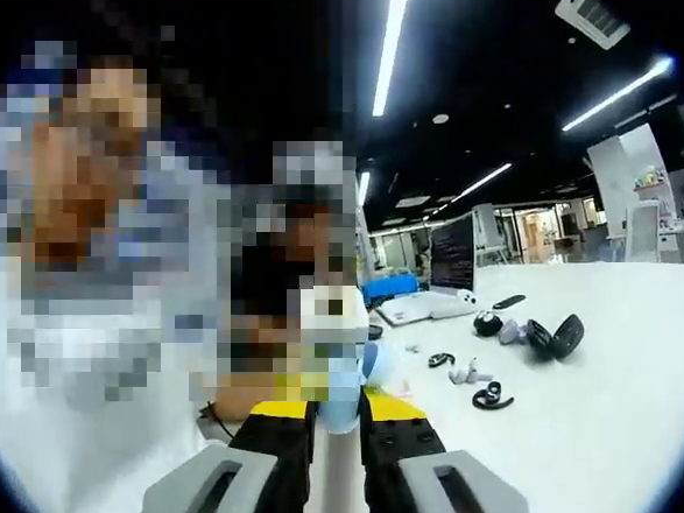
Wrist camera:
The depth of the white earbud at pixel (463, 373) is 269 millimetres.
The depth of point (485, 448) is 133 millimetres.
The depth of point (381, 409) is 82 millimetres.
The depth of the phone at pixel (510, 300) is 516 millimetres.
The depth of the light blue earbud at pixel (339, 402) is 93 millimetres.
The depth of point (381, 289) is 1219 millimetres.
